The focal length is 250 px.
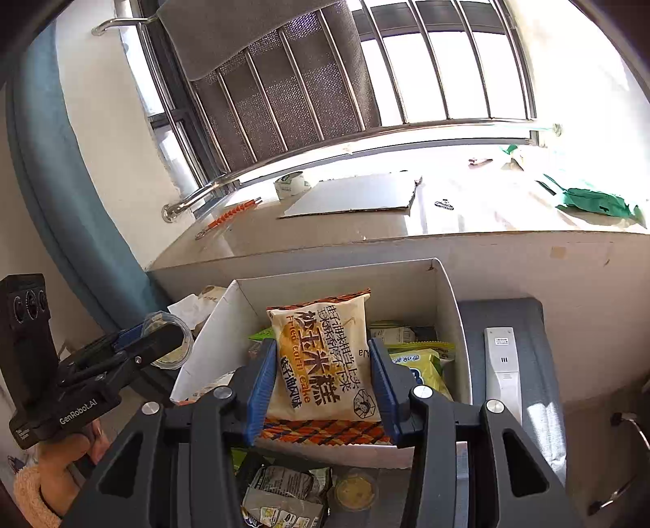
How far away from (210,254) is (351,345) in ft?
1.54

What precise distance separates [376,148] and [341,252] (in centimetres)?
57.3

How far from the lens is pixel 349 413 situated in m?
0.10

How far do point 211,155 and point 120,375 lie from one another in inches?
37.36

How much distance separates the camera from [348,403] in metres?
0.10

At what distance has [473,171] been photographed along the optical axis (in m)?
0.43

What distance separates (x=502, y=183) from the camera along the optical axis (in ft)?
1.18

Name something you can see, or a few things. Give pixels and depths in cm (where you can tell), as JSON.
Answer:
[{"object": "round gold-lidded snack", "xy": [356, 490], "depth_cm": 18.2}, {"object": "crumpled wrapper", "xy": [284, 495]}, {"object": "fried corn cake packet", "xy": [320, 358], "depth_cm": 10.8}]

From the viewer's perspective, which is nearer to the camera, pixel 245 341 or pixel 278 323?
pixel 278 323

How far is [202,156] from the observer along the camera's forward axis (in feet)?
2.72

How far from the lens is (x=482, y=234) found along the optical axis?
27.4cm

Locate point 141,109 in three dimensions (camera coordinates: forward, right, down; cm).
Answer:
(53.3, -60.9, -58.4)

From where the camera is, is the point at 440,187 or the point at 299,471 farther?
the point at 440,187

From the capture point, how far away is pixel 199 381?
0.26 meters

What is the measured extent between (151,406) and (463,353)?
202 millimetres

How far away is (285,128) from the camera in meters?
0.68

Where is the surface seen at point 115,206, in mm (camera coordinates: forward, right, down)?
(510, -581, -212)

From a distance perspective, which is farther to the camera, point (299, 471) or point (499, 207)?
point (499, 207)
